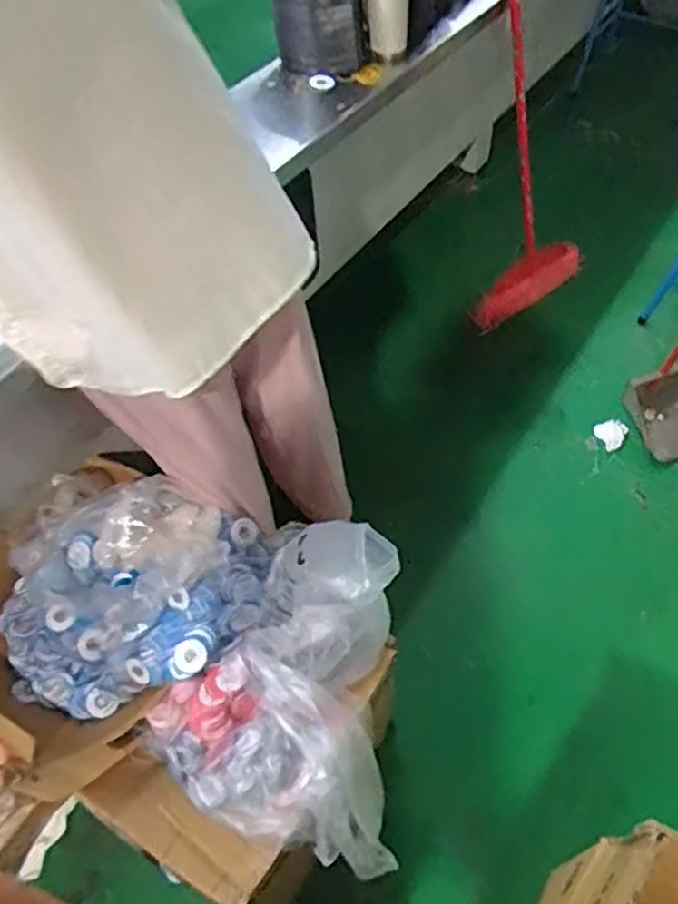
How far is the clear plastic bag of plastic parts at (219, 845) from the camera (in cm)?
95.9
